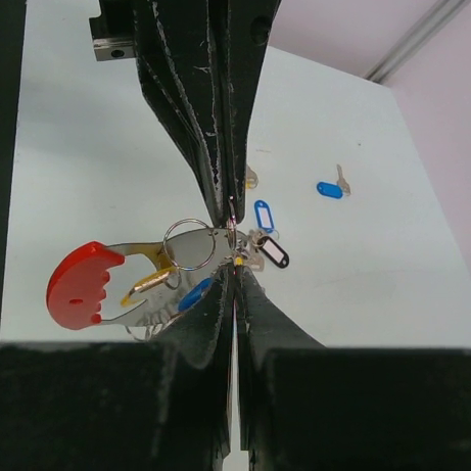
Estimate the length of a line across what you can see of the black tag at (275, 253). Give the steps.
Actual span ≈ 4.8 cm
Edge pixels: (260, 238), (287, 265)
Span in pixels = sqrt((287 - 260)^2 + (265 - 238)^2) = 38 px
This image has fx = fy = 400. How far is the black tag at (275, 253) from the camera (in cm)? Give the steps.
Depth = focal length * actual span / span in pixels = 400 * 4.8 / 38 = 50.5 cm
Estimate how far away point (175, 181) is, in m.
0.476
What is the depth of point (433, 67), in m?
0.757
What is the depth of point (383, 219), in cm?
63.3
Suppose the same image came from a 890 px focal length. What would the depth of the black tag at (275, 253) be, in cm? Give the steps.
Depth = focal length * actual span / span in pixels = 890 * 4.8 / 38 = 112.4 cm
